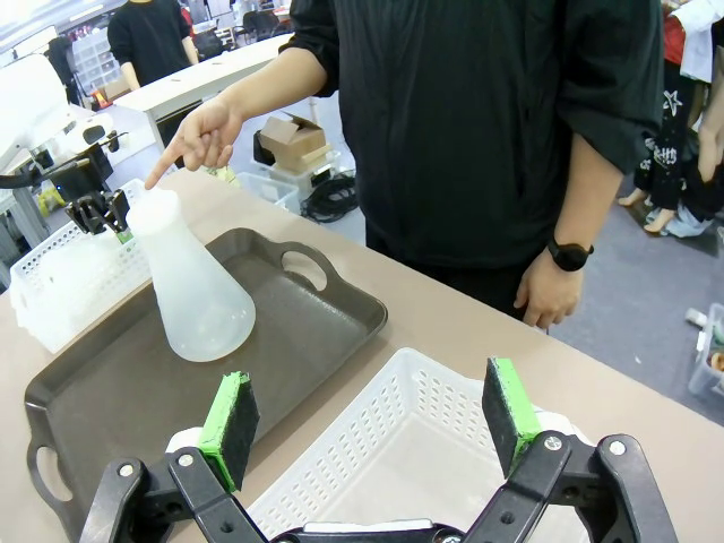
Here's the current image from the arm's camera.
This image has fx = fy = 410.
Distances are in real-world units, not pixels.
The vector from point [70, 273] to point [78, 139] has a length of 0.27 m.
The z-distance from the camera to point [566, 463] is 0.08 m.
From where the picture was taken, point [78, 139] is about 0.43 m away.
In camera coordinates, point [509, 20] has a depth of 0.33 m.
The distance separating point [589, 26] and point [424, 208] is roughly 0.30 m.
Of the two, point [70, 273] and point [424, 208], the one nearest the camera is point [424, 208].
